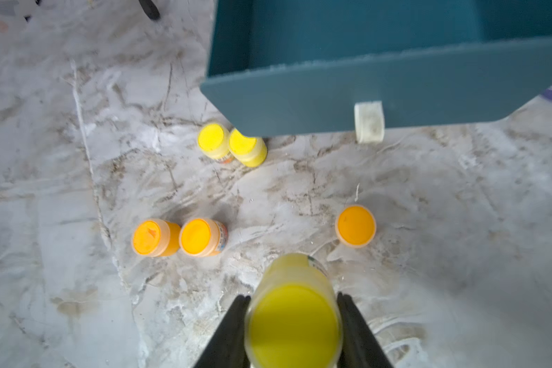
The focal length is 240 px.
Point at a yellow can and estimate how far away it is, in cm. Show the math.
Location: (248, 149)
Edges: (228, 143), (266, 156)
Span in pixels = √((266 − 228)² + (156 − 143)²) = 40 px
Actual span ≈ 4.0 cm
Distance from the camera = focal length × actual span ÷ span in pixels = 240 × 4.0 ÷ 40 = 24.0 cm
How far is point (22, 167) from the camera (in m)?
0.322
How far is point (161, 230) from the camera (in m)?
0.227
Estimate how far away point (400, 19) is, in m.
0.186
